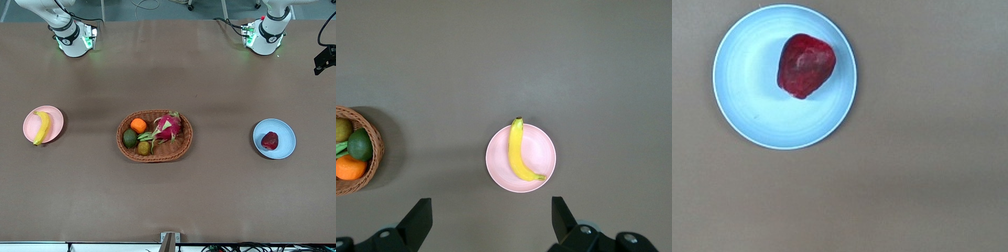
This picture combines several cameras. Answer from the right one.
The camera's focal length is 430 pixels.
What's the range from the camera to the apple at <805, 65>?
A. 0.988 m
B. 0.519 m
B
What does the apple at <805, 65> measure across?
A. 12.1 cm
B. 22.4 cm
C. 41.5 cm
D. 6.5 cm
D
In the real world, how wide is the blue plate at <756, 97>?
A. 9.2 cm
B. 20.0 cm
B
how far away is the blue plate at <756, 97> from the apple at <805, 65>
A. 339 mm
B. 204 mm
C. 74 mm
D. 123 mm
D
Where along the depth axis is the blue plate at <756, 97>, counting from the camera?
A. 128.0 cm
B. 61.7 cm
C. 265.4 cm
B
